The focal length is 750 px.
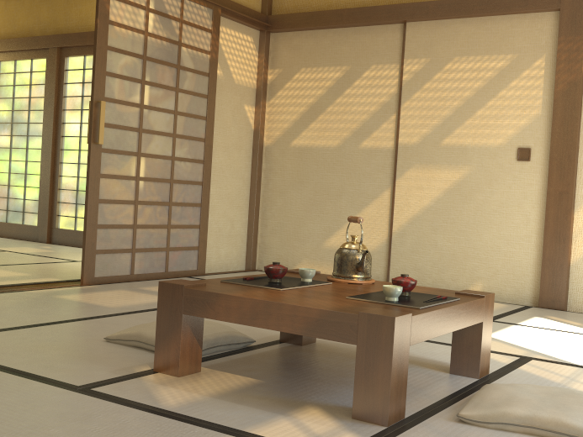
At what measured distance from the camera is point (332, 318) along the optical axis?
2.46 meters

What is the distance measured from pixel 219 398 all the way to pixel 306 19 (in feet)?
15.6

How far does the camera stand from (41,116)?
8.73 metres

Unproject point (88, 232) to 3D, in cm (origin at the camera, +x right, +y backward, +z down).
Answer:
(-141, -524, 10)

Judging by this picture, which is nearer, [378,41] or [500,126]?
[500,126]

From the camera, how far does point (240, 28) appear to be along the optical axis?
668cm

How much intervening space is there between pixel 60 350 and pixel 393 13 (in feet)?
13.8

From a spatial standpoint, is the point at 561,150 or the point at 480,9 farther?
the point at 480,9

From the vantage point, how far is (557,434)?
231 cm

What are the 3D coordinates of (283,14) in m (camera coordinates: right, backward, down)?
(-0.07, -6.79, -1.86)

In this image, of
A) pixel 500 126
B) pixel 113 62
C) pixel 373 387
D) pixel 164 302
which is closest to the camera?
pixel 373 387

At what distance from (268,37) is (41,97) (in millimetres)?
3230

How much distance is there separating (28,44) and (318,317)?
7.37m

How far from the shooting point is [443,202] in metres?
6.01

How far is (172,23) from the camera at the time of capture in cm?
580

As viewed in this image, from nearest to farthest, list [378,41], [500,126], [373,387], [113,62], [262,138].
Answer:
1. [373,387]
2. [113,62]
3. [500,126]
4. [378,41]
5. [262,138]

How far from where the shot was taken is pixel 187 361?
112 inches

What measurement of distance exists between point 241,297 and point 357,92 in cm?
413

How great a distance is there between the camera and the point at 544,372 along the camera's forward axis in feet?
10.7

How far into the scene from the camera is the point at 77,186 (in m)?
8.38

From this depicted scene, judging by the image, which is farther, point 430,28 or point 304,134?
point 304,134

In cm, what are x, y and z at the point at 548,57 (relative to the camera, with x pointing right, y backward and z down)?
(194, -557, -121)

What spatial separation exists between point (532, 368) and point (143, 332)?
175 centimetres
